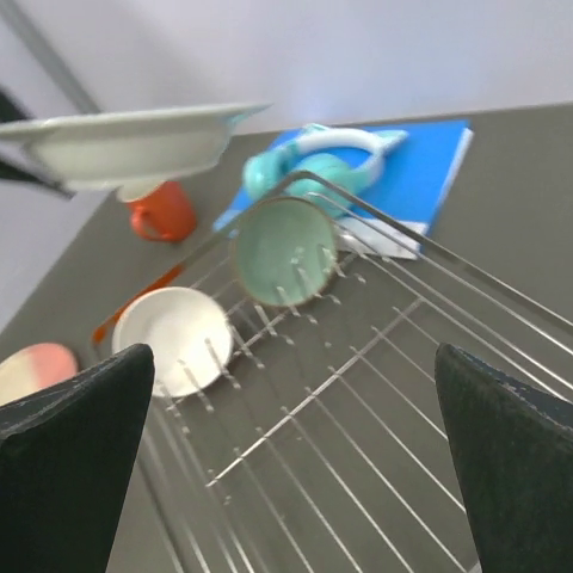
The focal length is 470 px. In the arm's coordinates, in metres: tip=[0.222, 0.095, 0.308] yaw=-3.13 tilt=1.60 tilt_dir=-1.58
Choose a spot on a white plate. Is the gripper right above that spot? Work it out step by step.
White plate: at (99, 152)
Going straight down, the gripper lands at: (434, 558)
Gap right in the picture ≈ -0.114 m
Gap up in the picture ≈ 0.154 m
Picture right, in the arm's axes = (cos(yaw), sin(yaw)) = (cos(-3.13), sin(-3.13)) = (-1.000, -0.012)
Picture up, in the arm's axes = (-sin(yaw), cos(yaw)) = (0.012, -1.000)
Move = gap right · picture right + gap up · picture up = -0.114 · (-1.000, -0.012) + 0.154 · (0.012, -1.000) = (0.116, -0.153) m
Target = tip + move = (0.222, 0.095) + (0.116, -0.153) = (0.338, -0.058) m
Distance to move = √(0.116² + (-0.153)²) = 0.192 m
Lined up (within 0.02 m)? 0.192 ≥ 0.02, so no
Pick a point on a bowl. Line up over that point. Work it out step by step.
Bowl: at (285, 239)
Going straight down, the gripper lands at: (434, 558)
Gap right in the picture ≈ -0.093 m
Gap up in the picture ≈ 0.308 m
Picture right, in the arm's axes = (cos(yaw), sin(yaw)) = (cos(-3.13), sin(-3.13)) = (-1.000, -0.012)
Picture up, in the arm's axes = (-sin(yaw), cos(yaw)) = (0.012, -1.000)
Move = gap right · picture right + gap up · picture up = -0.093 · (-1.000, -0.012) + 0.308 · (0.012, -1.000) = (0.097, -0.307) m
Target = tip + move = (0.222, 0.095) + (0.097, -0.307) = (0.319, -0.212) m
Distance to move = √(0.097² + (-0.307)²) = 0.322 m
Lined up before the move (within 0.02 m)? 0.322 ≥ 0.02, so no
